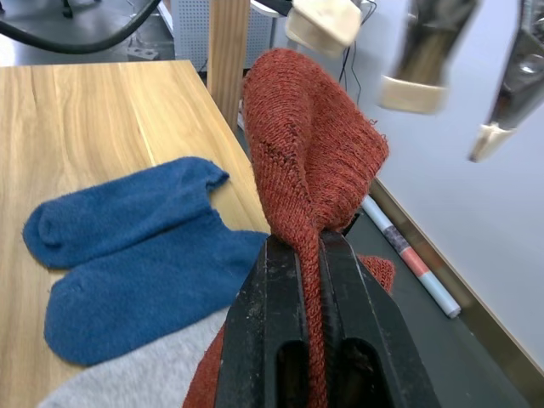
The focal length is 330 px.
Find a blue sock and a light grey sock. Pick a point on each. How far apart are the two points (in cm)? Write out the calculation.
Blue sock: at (91, 223), depth ≈ 28.0 cm
Light grey sock: at (151, 376), depth ≈ 21.2 cm
Difference across the image ≈ 12.1 cm
Depth difference = 28.0 − 21.2 = 6.8 cm
Total distance = √(difference across the image² + depth difference²) = √(12.1² + 6.8²) = 13.9 cm
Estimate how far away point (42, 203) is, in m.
0.280
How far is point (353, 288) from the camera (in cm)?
6.7
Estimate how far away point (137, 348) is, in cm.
22.2
